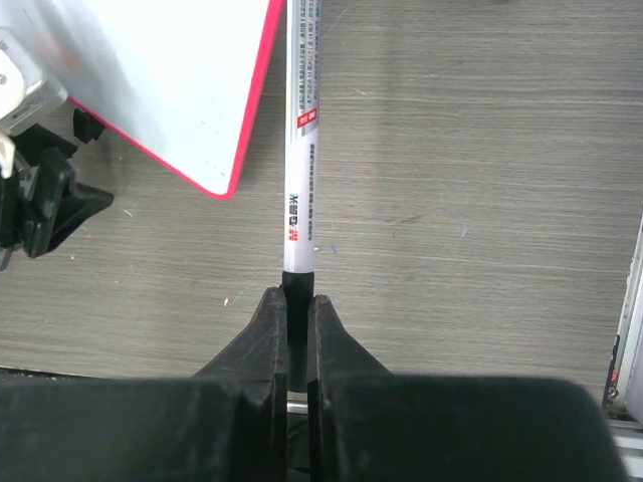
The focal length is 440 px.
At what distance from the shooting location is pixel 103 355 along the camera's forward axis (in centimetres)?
43.7

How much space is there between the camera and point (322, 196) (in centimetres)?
38.5

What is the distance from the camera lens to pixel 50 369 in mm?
446

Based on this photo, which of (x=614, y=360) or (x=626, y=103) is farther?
(x=614, y=360)

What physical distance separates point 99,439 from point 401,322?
387mm

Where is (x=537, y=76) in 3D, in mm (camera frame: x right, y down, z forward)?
(172, -131, 351)

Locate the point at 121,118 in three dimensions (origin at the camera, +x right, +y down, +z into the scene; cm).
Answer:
(-16.1, -9.8, 34.3)

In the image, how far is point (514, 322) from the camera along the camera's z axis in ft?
1.291

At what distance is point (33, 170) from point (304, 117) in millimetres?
254

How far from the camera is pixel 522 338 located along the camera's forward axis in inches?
15.58

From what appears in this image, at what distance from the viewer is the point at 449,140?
1.203 feet

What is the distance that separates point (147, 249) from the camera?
410 mm

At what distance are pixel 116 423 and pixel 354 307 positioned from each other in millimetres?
378

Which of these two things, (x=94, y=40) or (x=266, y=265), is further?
(x=266, y=265)

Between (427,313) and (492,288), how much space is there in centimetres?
6.1

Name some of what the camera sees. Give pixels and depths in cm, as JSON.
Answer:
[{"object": "white marker", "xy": [298, 151], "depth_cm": 13.2}]

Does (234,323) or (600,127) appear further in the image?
(234,323)

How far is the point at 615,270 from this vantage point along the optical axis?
0.376 meters
